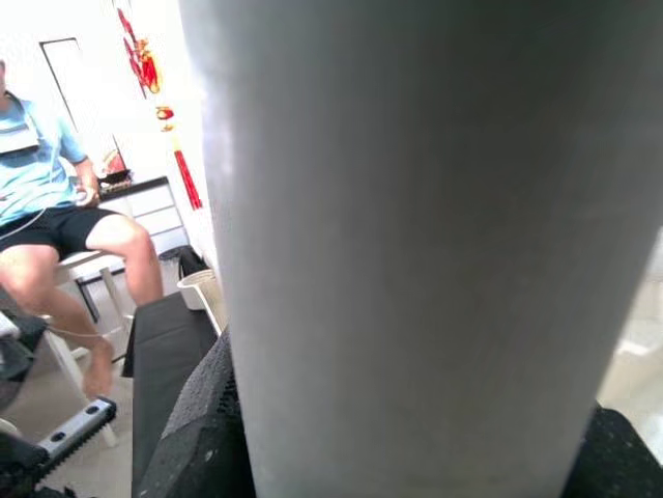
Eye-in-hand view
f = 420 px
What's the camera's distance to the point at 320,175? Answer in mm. about 50 millimetres
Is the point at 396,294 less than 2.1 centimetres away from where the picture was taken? no
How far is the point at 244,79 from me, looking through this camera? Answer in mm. about 51 millimetres
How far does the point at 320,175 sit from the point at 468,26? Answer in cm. about 2.3 centimetres
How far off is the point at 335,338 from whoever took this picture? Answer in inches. about 2.2 inches
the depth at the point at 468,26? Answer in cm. about 4.5 centimetres
